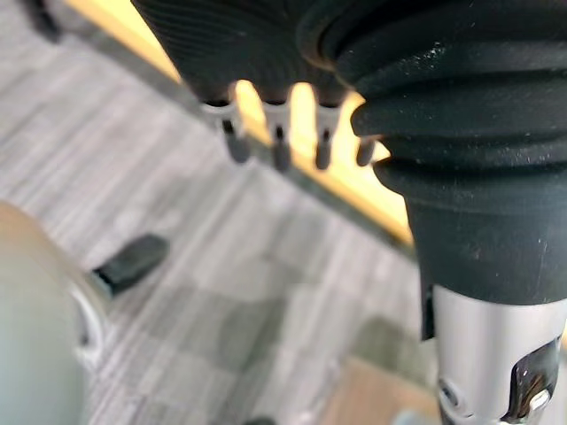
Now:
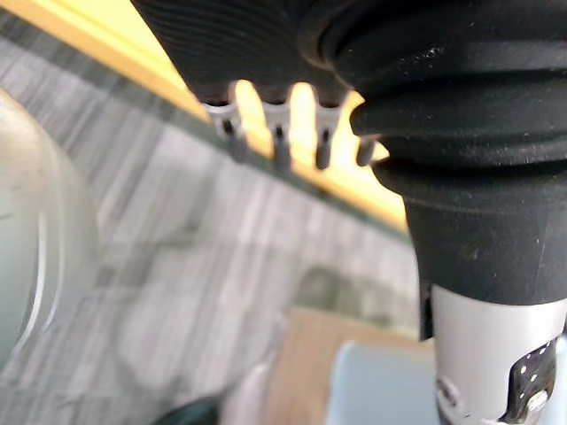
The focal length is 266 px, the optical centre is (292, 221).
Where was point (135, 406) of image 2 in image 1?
[187, 422]
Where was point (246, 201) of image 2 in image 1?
[315, 239]
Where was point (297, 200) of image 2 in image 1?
[365, 245]
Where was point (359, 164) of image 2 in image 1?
on the gripper
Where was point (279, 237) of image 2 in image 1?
[343, 280]
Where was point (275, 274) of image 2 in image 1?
[335, 317]
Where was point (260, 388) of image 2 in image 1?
out of view
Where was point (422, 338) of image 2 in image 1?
on the gripper
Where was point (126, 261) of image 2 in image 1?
[204, 279]
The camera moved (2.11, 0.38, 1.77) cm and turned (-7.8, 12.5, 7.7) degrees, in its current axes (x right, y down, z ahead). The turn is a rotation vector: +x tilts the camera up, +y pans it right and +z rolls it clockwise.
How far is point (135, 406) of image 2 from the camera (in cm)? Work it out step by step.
In image 1: (187, 422)
Lens distortion: small
With the camera's turn undone = (187, 422) rotated by (7.8, -12.5, -7.7) degrees = (154, 402)
Shift in x = 154 − 135 = 19 px
Pixels from centre = 154 − 292 = -138 px
Depth = (focal length × move right − pixels from centre × move ahead) ÷ shift = (266 × 2.11 − (-138) × 1.77) ÷ 19 = (561.26 − (-244.26)) ÷ 19 = 805.52 ÷ 19 = 42.4 cm
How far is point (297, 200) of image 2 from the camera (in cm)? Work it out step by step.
In image 1: (365, 245)
Lens distortion: small
With the camera's turn undone = (365, 245) rotated by (7.8, -12.5, -7.7) degrees = (305, 203)
Shift in x = 305 − 297 = 8 px, too small to triangulate
Depth ≈ 66.8 cm
